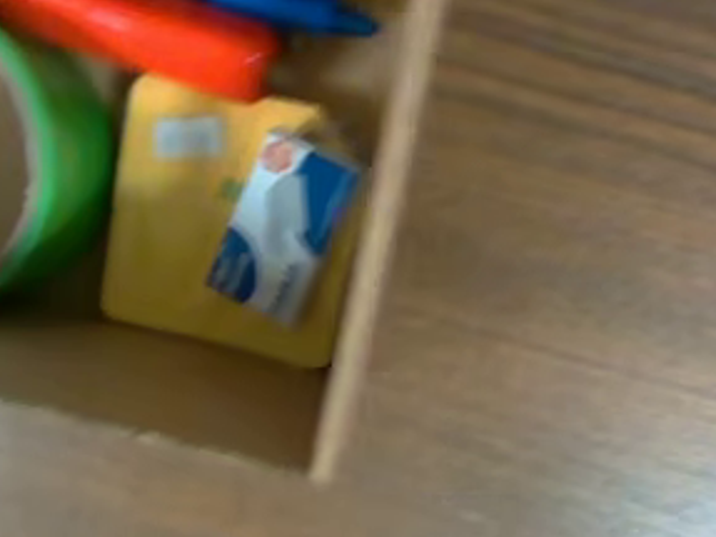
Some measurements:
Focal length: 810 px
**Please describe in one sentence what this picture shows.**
A blurry close view shows the corner of an open brown container on a brown surface, holding a green ring-shaped object, a shiny red-orange object, a blue object, and a flat yellow item with a small blue and white item on top.

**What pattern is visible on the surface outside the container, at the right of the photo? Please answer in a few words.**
A streaked wood-grain pattern.

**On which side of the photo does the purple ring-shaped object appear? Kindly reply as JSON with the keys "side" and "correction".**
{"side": "left", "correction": "The ring-shaped object is green, not purple."}

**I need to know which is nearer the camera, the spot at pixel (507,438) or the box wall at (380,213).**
box wall at (380,213)

